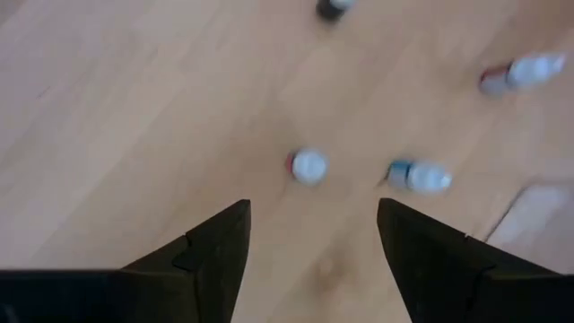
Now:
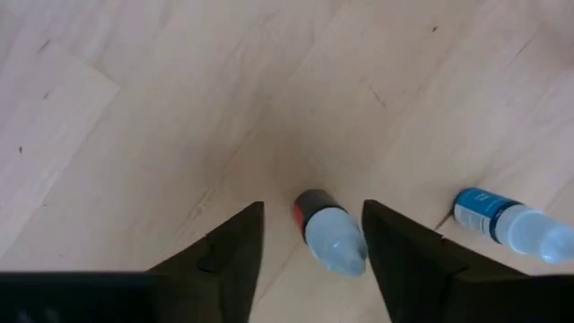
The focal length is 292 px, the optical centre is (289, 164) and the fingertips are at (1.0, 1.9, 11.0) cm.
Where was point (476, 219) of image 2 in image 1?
[399, 176]
